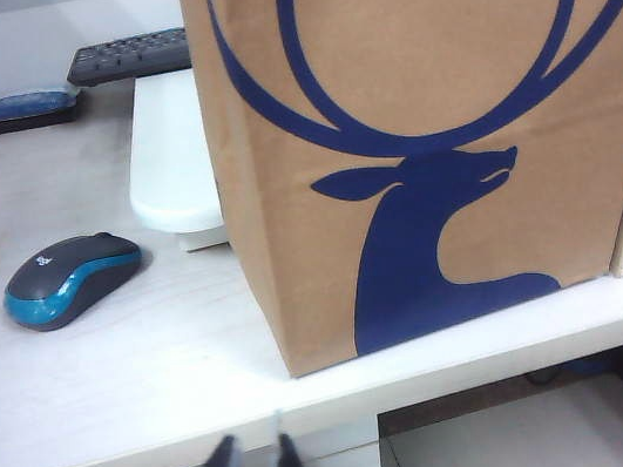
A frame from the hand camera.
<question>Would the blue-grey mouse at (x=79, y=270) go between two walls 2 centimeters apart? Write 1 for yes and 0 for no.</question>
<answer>0</answer>
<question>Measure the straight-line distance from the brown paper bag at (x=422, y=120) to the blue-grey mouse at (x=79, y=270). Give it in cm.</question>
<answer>That's roughly 24.4 centimeters.</answer>
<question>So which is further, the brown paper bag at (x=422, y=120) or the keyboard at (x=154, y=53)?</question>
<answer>The keyboard lies farther out.</answer>
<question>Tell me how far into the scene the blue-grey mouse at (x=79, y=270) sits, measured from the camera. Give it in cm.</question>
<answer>I'd say 35.1 centimeters.</answer>
